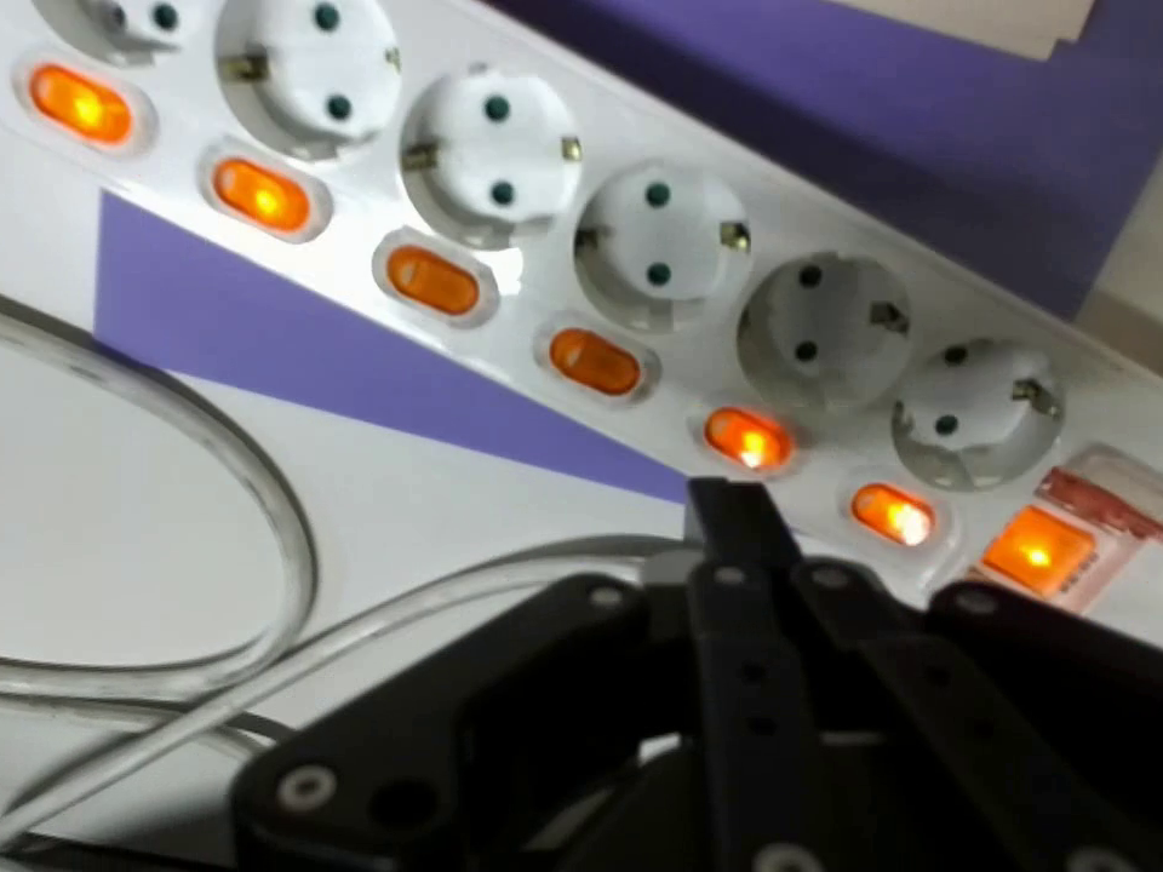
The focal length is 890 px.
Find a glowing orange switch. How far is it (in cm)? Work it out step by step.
Location: (749, 437)
Opposite edges: (706, 420), (793, 459)
Span in pixels = sqrt((793 - 706)**2 + (459 - 420)**2) = 95 px
Real span ~ 2.3 cm
Depth = focal length * real span / span in pixels = 890 * 2.3 / 95 = 21.5 cm
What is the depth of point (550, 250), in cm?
19.8
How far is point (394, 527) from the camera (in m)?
0.274
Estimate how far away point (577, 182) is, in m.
0.192
